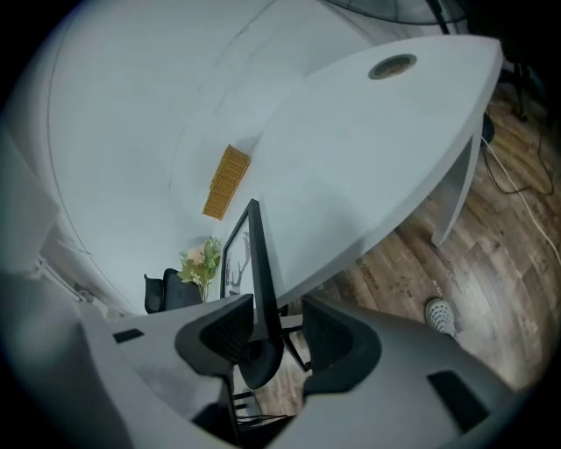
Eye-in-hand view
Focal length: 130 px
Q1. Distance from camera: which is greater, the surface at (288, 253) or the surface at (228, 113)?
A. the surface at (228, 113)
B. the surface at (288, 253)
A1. A.

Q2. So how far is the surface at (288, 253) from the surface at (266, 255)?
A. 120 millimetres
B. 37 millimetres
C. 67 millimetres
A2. B.

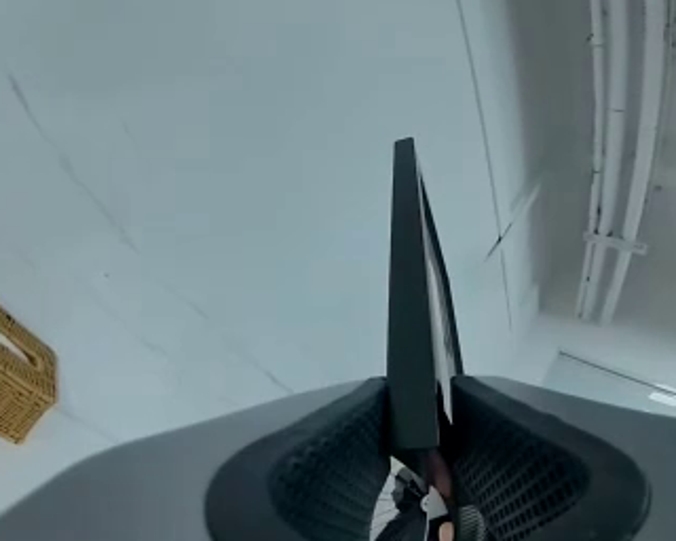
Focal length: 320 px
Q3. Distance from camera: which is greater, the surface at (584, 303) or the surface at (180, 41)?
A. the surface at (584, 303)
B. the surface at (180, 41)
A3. A.

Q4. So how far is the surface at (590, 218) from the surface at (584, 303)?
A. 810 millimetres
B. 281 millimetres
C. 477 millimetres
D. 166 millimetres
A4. A.

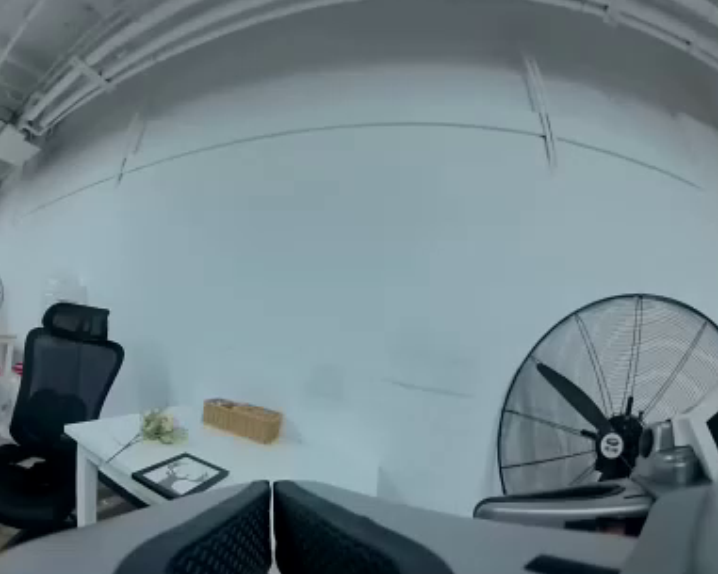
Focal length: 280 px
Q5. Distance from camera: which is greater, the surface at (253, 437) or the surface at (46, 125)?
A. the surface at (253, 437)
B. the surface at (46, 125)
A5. B.

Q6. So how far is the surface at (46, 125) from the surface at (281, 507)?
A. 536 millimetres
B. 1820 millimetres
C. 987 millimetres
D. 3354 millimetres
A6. D.

